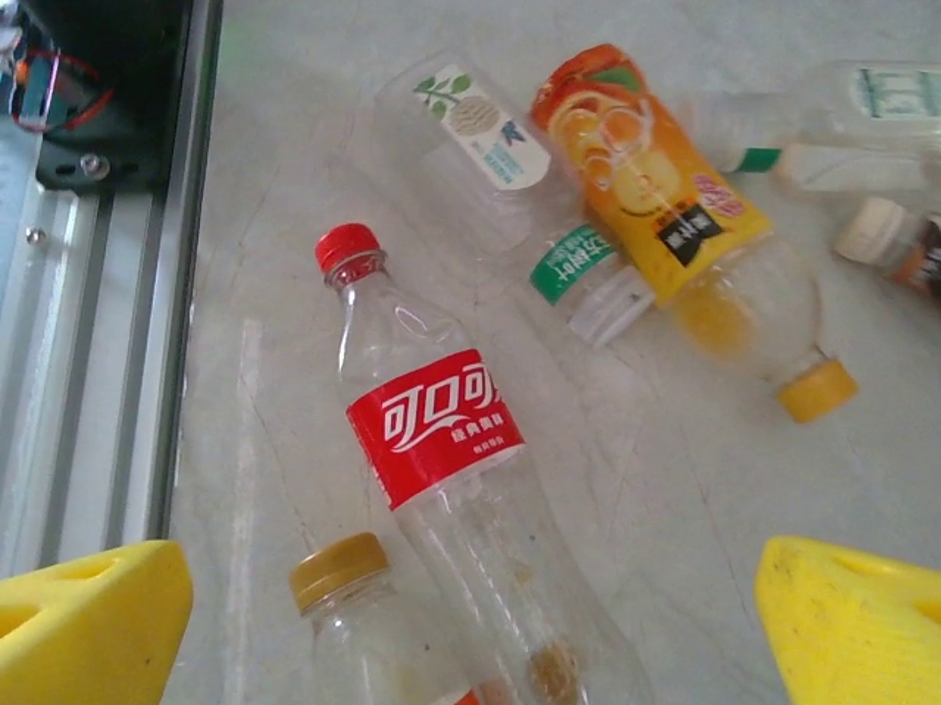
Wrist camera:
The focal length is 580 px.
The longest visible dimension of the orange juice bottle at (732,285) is 7.9 inches.
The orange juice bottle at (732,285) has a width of 2.2 inches.
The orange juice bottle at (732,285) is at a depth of 10.0 inches.
